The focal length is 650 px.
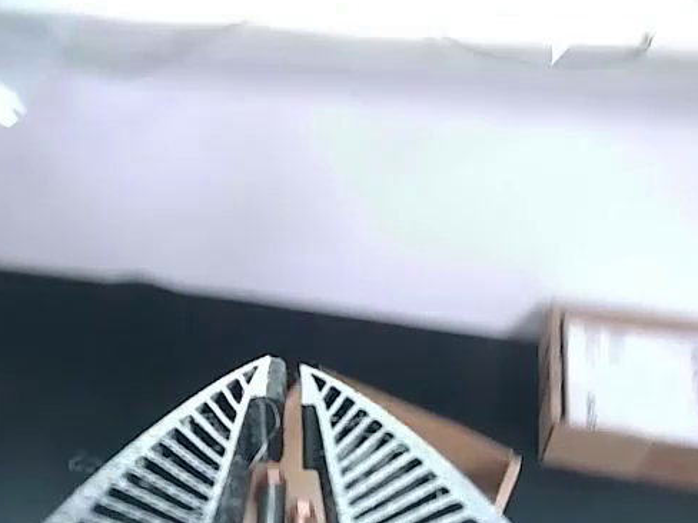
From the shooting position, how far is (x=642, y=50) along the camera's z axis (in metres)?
0.367

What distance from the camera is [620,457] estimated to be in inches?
17.07

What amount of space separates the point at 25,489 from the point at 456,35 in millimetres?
408

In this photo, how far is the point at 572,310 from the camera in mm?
497

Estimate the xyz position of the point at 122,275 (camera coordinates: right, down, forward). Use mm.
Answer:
(-205, 12, 576)

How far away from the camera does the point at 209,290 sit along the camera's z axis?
0.566m

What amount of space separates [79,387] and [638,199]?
1.388ft

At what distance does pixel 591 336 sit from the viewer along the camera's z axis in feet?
1.586

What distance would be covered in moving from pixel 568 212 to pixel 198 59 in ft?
0.867

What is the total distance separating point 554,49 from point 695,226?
0.150 metres

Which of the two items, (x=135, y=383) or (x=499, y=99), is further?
(x=135, y=383)

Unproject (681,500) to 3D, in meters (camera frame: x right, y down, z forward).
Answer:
(0.214, 0.155, 0.431)

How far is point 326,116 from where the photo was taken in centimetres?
43.5

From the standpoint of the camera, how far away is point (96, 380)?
501 mm

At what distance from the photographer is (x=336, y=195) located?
475mm

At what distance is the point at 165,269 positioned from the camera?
22.02 inches

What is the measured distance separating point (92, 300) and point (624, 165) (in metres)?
0.439

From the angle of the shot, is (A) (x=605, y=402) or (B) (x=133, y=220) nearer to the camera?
(A) (x=605, y=402)

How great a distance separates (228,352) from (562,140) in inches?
11.56

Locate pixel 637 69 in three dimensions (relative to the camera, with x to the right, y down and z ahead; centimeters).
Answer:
(15.9, -10.7, 37.6)

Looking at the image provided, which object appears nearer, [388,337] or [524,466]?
[524,466]
